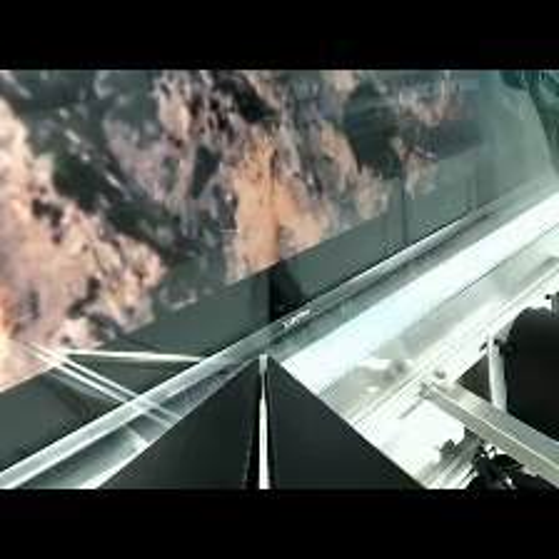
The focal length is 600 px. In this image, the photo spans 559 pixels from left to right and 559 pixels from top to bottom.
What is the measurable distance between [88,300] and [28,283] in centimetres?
3.6

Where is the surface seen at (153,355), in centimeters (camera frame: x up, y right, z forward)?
(-4.2, -6.8, 37.8)

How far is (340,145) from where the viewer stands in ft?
1.52

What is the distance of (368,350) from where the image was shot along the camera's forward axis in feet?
1.70

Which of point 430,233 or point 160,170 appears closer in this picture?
point 160,170

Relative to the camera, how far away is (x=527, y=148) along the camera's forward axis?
676 mm

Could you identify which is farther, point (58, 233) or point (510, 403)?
point (510, 403)

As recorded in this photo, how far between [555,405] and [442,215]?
23.9 cm

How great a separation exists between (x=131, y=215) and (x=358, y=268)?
220mm

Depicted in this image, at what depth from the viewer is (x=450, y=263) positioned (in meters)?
0.59

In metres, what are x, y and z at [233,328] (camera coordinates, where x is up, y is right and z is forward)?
(-0.027, -0.019, 0.418)

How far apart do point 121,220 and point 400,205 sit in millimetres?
275

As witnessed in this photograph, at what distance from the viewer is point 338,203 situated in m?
0.47

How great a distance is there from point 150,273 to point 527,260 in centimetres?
52.5

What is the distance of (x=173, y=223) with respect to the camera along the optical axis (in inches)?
14.58

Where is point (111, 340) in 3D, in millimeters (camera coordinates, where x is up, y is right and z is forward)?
(-31, -89, 356)

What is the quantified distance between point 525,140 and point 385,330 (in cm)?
30.6

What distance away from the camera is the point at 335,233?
47.6 centimetres

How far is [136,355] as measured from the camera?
0.37 meters

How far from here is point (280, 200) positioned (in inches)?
16.90

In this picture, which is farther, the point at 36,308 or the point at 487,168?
the point at 487,168
